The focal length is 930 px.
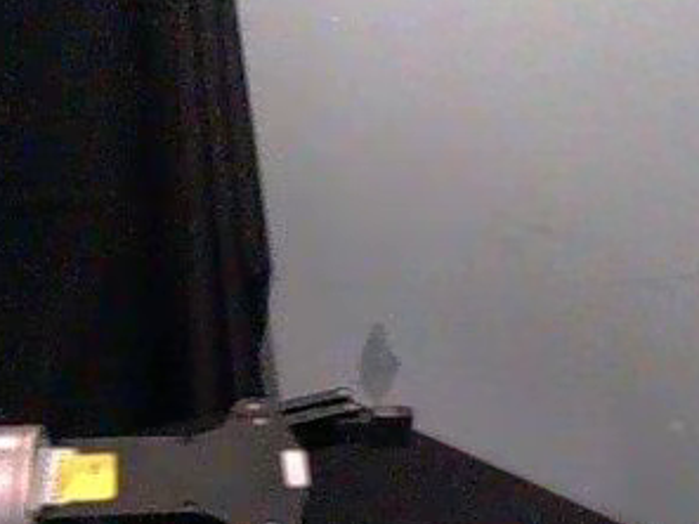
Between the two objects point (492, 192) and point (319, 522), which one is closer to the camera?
point (319, 522)

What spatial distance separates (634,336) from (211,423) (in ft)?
1.329

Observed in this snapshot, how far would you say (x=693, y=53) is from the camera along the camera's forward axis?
20.02 inches

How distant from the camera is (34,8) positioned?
90.5 cm

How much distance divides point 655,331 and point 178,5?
1.988 ft

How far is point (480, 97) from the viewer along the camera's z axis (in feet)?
2.194

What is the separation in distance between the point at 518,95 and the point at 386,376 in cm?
29.6

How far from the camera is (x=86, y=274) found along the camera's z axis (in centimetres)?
94.1

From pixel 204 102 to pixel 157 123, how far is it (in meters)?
0.055

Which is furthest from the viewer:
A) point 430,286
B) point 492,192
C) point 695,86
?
point 430,286

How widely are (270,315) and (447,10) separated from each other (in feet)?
1.404

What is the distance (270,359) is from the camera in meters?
1.025

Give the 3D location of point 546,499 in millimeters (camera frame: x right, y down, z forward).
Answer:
(137, 164, 625)

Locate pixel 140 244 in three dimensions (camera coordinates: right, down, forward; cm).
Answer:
(-21.3, -1.6, 97.2)

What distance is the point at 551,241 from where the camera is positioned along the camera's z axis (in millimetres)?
622

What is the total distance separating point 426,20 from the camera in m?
0.710

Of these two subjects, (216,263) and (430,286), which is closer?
(430,286)

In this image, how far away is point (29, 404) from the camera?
2.996 feet

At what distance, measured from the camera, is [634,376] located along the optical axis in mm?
571

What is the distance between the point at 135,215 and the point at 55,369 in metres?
0.174

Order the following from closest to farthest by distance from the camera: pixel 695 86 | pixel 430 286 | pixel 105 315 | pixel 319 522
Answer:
pixel 695 86 < pixel 319 522 < pixel 430 286 < pixel 105 315

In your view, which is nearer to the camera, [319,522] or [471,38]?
[319,522]

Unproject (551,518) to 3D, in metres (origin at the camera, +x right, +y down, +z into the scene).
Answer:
(0.134, 0.170, 0.596)
